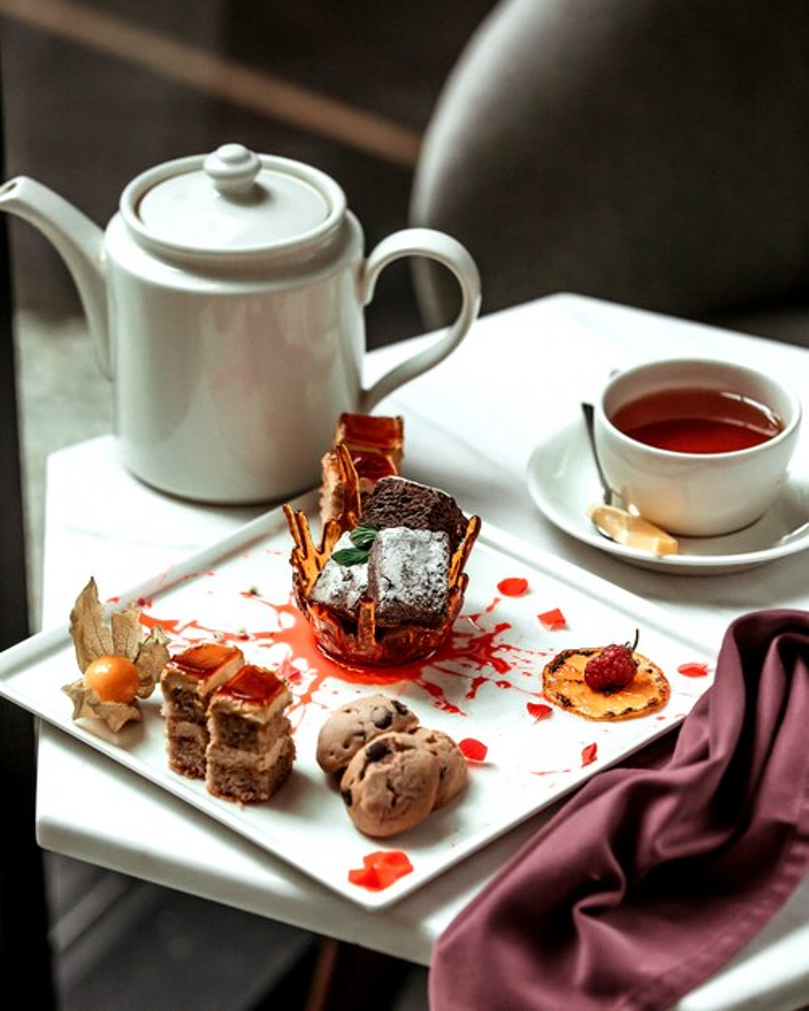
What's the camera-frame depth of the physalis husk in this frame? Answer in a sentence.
The physalis husk sits 101.3 centimetres from the camera.
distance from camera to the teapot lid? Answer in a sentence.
In this image, the depth of the teapot lid is roughly 112.1 centimetres.
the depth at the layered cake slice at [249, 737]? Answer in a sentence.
Judging by eye, the layered cake slice at [249, 737] is 93.6 centimetres from the camera.
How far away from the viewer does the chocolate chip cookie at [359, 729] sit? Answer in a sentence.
The z-distance from the camera to the chocolate chip cookie at [359, 729] is 95.9 centimetres.
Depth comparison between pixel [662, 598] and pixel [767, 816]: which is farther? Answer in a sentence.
Of pixel [662, 598] and pixel [767, 816], the more distant from the viewpoint is pixel [662, 598].
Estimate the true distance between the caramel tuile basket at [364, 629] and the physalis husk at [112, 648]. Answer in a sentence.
The straight-line distance between the caramel tuile basket at [364, 629] and the physalis husk at [112, 648] is 11.1 centimetres.
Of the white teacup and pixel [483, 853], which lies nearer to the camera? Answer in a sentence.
Between the white teacup and pixel [483, 853], the lens is nearest to pixel [483, 853].
